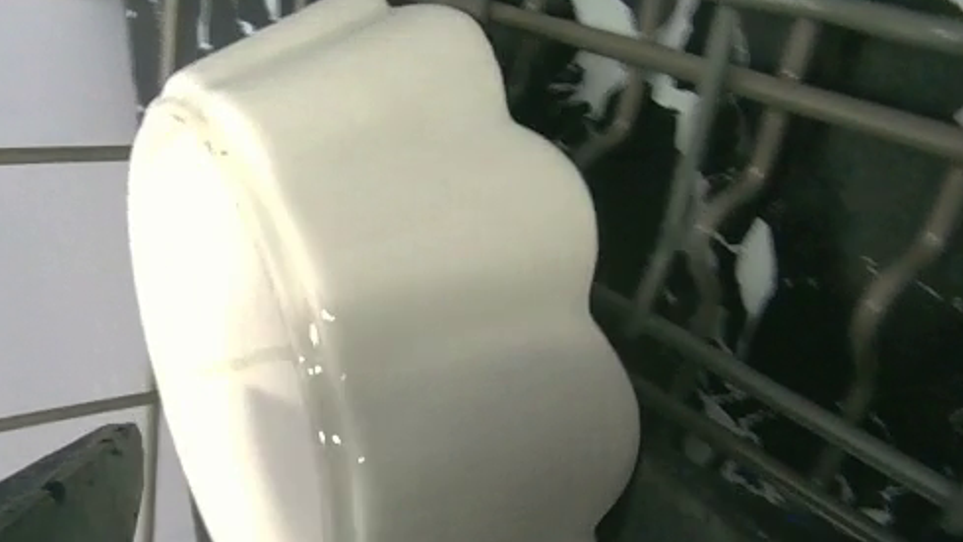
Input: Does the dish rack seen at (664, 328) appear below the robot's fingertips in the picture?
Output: no
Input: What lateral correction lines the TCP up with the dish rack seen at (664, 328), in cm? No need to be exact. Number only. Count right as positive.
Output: 5
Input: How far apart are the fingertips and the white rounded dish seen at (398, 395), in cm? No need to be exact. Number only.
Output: 5
